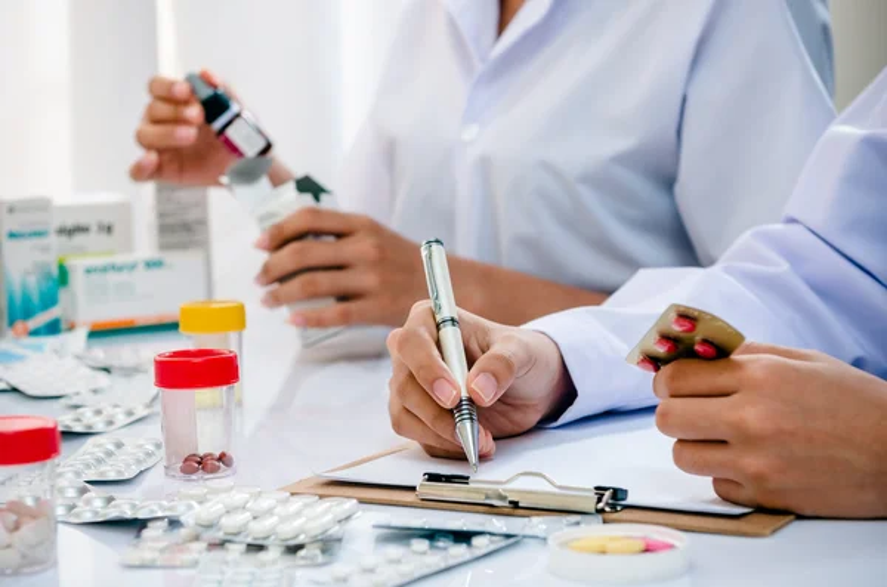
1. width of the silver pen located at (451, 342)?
roughly 0.5 inches
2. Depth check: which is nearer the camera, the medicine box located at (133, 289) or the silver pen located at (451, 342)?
the silver pen
